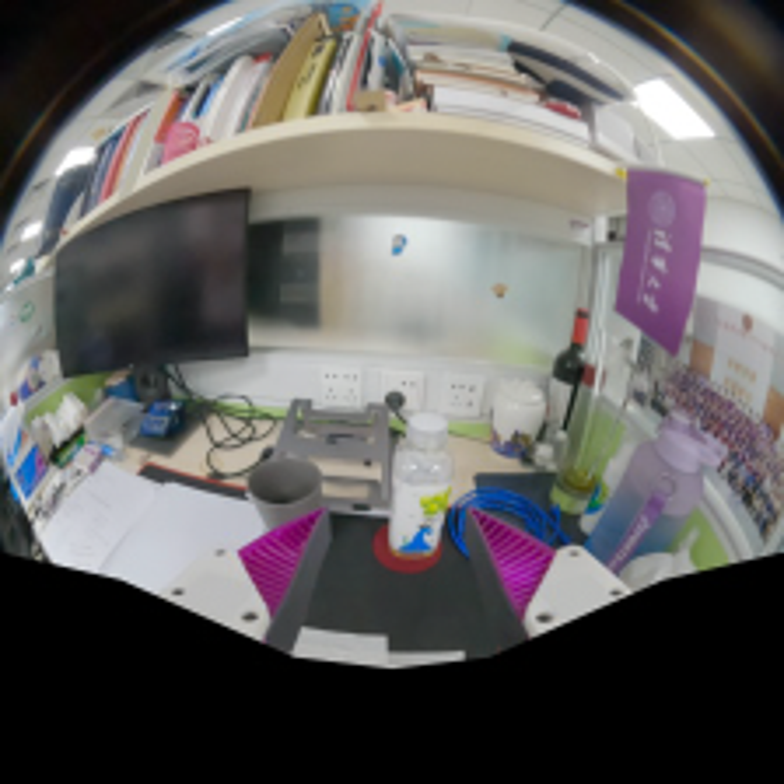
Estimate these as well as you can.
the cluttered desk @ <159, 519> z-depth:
31.8 cm.
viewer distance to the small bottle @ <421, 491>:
26.8 cm.
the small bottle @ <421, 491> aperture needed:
5.2 cm.
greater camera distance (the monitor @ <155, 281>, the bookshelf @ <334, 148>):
The monitor.
